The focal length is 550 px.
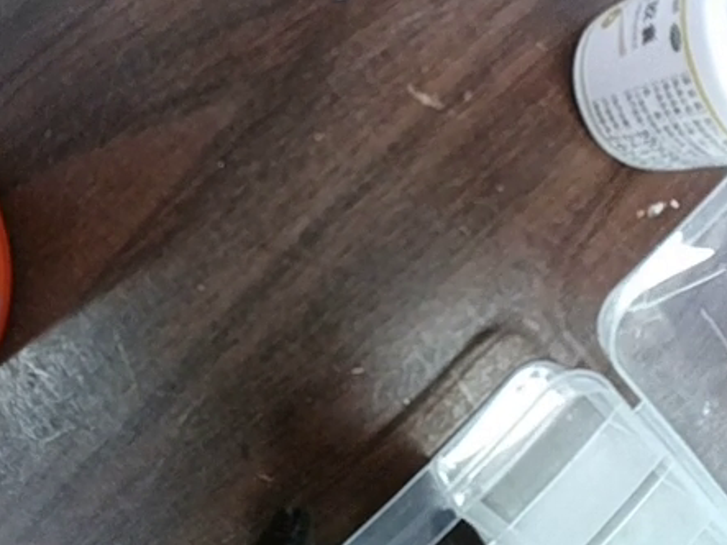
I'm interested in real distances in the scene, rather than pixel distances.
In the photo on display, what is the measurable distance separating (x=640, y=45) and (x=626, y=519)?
95 mm

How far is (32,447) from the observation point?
0.089 metres

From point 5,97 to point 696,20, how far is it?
0.367 feet

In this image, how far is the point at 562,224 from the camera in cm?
9.9

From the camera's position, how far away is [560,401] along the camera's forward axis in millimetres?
99

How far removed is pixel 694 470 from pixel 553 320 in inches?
2.22

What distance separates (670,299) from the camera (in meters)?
0.104

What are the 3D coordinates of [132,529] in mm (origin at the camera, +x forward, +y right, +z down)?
(94, -45, 50)

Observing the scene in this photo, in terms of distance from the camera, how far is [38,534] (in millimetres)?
91

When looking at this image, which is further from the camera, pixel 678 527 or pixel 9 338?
pixel 678 527

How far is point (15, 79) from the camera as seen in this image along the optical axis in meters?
0.082

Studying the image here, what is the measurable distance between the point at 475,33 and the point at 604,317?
2.35 inches

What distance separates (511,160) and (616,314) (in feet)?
0.123

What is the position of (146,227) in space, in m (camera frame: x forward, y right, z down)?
(0.089, -0.037, -0.007)

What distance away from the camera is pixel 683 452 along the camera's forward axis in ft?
0.351

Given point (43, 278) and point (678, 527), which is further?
point (678, 527)

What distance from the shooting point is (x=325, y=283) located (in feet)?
0.308

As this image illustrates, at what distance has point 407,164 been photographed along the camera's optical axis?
9.4cm

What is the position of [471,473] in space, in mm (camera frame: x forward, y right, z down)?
(98, 20, 38)

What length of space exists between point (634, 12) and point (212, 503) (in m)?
0.113
